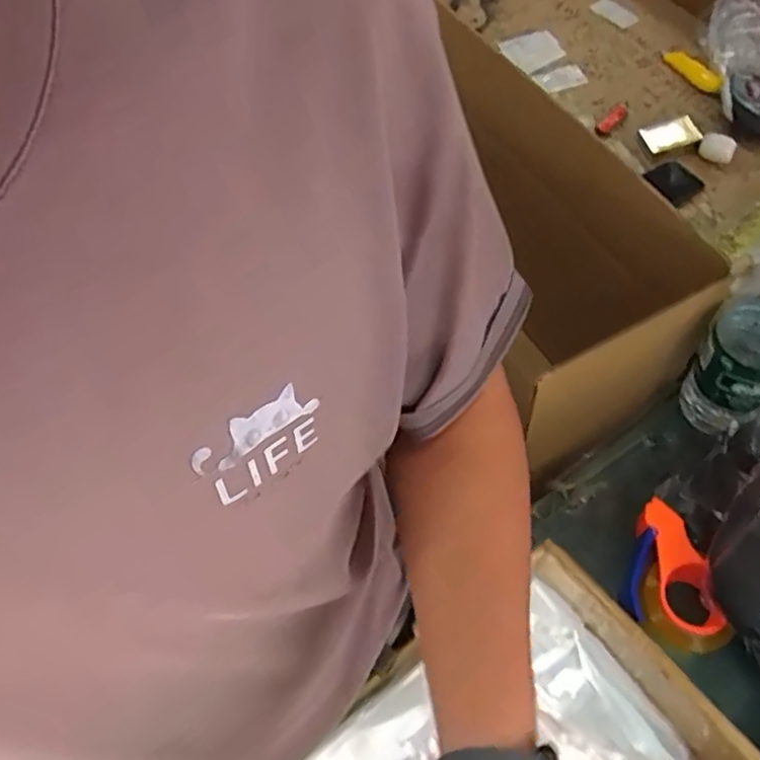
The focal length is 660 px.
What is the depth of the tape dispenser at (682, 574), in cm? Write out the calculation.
Edge pixels: (644, 505), (726, 644)
Physical span ~ 18.4 cm
Apparent span = sqrt((726 - 644)**2 + (644 - 505)**2) = 161 px
Depth = focal length * physical span / apparent span = 660 * 18.4 / 161 = 75.4 cm
